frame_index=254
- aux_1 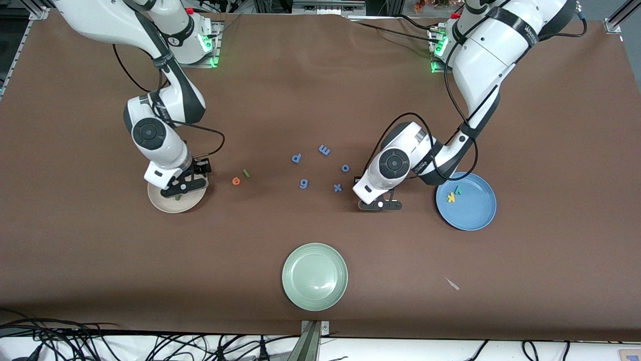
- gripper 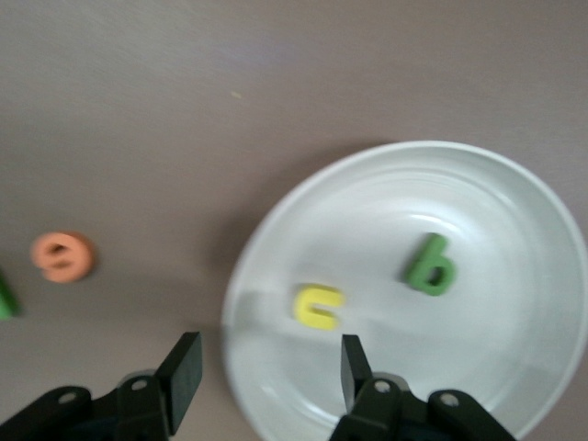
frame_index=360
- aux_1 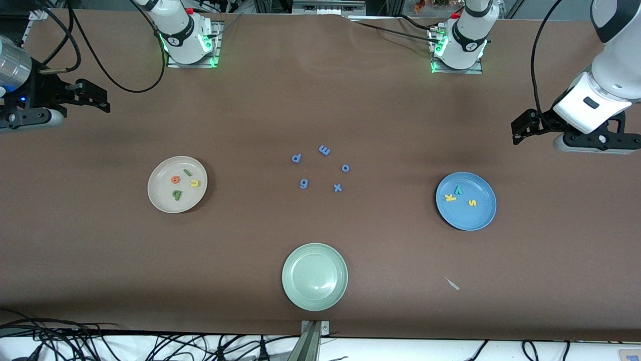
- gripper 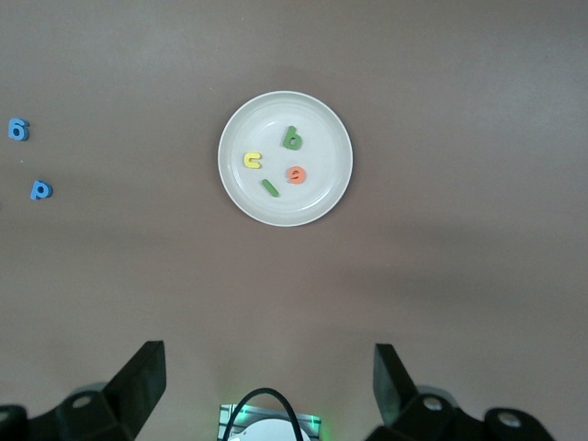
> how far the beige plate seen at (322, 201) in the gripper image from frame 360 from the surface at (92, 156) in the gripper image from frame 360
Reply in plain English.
The Euclidean distance from the beige plate seen at (322, 201) in the gripper image from frame 360 to the surface at (92, 156) in the gripper image from frame 360 measures 36.9 centimeters.
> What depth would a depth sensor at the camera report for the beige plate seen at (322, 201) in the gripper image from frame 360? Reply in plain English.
The estimated depth of the beige plate seen at (322, 201) in the gripper image from frame 360 from the camera is 55.2 centimeters.
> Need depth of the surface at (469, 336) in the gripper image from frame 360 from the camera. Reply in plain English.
The distance between the lens and the surface at (469, 336) in the gripper image from frame 360 is 61.6 centimeters.
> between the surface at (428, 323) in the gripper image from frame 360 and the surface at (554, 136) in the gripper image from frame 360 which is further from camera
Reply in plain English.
Between the surface at (428, 323) in the gripper image from frame 360 and the surface at (554, 136) in the gripper image from frame 360, the greater distance from the camera belongs to the surface at (428, 323) in the gripper image from frame 360.
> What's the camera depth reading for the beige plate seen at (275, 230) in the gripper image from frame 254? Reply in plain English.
The beige plate seen at (275, 230) in the gripper image from frame 254 appears at a camera distance of 17.4 centimeters.
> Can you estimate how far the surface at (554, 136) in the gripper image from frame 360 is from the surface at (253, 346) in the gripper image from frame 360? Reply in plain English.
The Euclidean distance from the surface at (253, 346) in the gripper image from frame 360 to the surface at (554, 136) in the gripper image from frame 360 measures 59.2 centimeters.
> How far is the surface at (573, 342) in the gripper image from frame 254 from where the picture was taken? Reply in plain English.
In camera coordinates, the surface at (573, 342) in the gripper image from frame 254 has a depth of 19.8 centimeters.
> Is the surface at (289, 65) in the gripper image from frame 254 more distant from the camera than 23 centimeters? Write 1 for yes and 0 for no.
0
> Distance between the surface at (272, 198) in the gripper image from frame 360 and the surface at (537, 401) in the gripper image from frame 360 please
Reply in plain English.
The segment joining the surface at (272, 198) in the gripper image from frame 360 and the surface at (537, 401) in the gripper image from frame 360 has a length of 60.5 centimeters.
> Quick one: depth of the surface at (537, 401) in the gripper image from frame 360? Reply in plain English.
In camera coordinates, the surface at (537, 401) in the gripper image from frame 360 has a depth of 64.1 centimeters.
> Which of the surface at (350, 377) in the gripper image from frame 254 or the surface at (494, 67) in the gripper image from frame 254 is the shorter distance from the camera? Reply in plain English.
Between the surface at (350, 377) in the gripper image from frame 254 and the surface at (494, 67) in the gripper image from frame 254, the lens is nearest to the surface at (350, 377) in the gripper image from frame 254.
